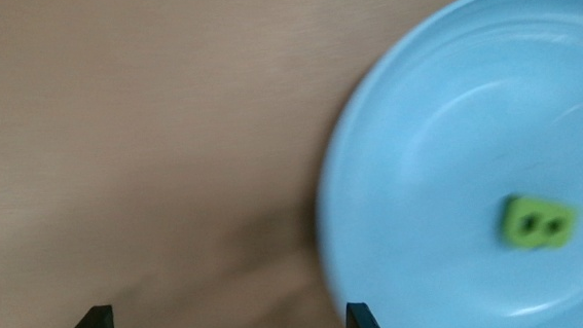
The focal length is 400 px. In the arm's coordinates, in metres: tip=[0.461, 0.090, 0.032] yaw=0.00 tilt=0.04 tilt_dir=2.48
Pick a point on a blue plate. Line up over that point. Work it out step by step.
Blue plate: pixel (465, 119)
Spot straight below the gripper: (236, 277)
Gap right in the picture ≈ 0.112 m
Gap up in the picture ≈ 0.079 m
Picture right, in the arm's axes = (cos(yaw), sin(yaw)) = (cos(0.00), sin(0.00)) = (1.000, 0.000)
Picture up, in the arm's axes = (-sin(yaw), cos(yaw)) = (0.000, 1.000)
Move = gap right × picture right + gap up × picture up = 0.112 × (1.000, 0.000) + 0.079 × (0.000, 1.000) = (0.112, 0.079) m
Goal = tip + move = (0.461, 0.090) + (0.112, 0.079) = (0.573, 0.169) m
Length of the move = √(0.112² + 0.079²) = 0.137 m
Lined up before moving (within 0.02 m)? 0.137 ≥ 0.02, so no
